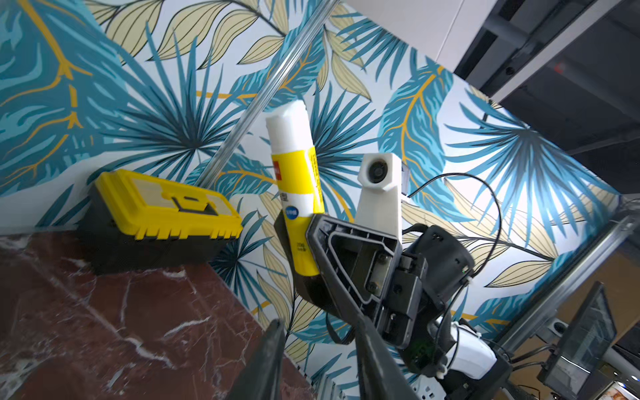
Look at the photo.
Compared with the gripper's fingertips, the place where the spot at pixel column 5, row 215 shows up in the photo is higher.
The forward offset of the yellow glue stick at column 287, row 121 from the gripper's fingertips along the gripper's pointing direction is 56 millimetres.
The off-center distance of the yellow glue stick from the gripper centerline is 16 millimetres to the left.
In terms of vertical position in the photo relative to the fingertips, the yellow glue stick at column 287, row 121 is further up.
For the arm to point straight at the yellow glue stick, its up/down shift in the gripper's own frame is 70 millimetres up.
